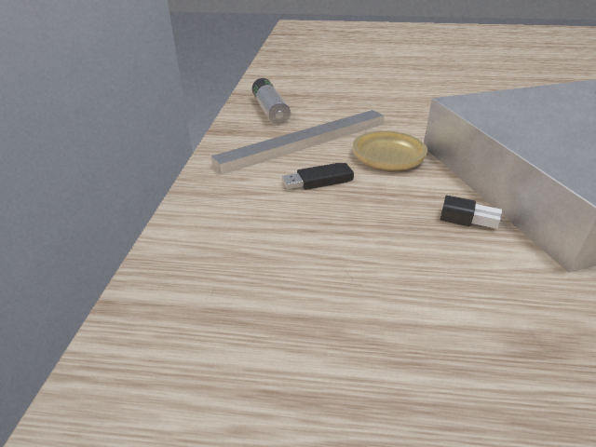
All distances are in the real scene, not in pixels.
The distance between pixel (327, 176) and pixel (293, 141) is 5.9 cm.
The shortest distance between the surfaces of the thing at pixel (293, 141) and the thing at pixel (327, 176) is 3.5 cm.
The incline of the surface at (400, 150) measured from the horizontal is 0 degrees.
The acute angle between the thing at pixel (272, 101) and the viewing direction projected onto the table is 16 degrees.
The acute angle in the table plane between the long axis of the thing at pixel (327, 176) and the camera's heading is 72 degrees.
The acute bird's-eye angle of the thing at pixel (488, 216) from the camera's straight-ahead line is 68 degrees.
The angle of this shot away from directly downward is 53 degrees.
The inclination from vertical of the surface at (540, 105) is 90 degrees.
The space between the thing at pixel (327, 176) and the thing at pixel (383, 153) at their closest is 1.4 cm.
